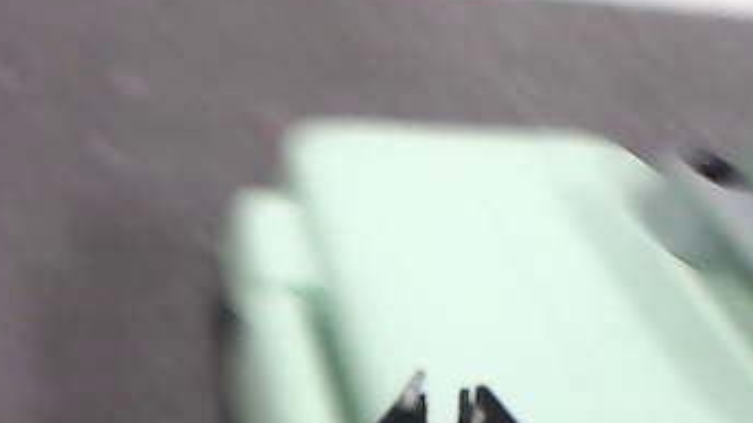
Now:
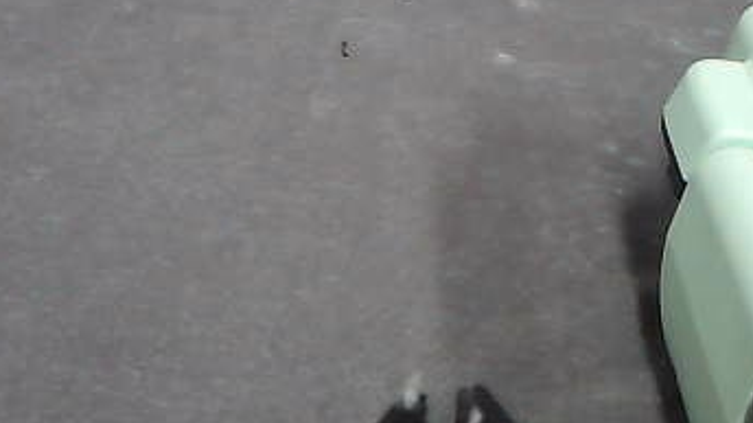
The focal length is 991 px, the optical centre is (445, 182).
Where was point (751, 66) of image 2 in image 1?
[294, 202]
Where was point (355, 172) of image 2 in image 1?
out of view
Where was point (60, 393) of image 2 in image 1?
out of view
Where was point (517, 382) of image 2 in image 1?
out of view
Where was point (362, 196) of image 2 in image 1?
out of view
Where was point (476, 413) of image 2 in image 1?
on the gripper
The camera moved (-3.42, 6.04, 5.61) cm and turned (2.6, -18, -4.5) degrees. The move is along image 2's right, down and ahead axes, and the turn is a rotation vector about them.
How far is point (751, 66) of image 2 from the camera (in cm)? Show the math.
Same point in image 1: (294, 202)
Lens distortion: small
Without the rotation = (294, 202) rotated by (-2.6, 18, 4.5) degrees = (605, 248)
Disparity in y = 248 - 66 = 182 px
Pixels from centre = 248 - 182 = 66 px
Depth = (focal length * move down - pixels from centre * move ahead) / disparity = (991 * 6.04 - 66 * 5.61) / 182 = (5985.64 - 370.26) / 182 = 5615.38 / 182 = 30.9 cm
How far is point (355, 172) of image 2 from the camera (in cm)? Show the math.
Same point in image 1: out of view, so can't triangulate
Depth ≈ 37.5 cm
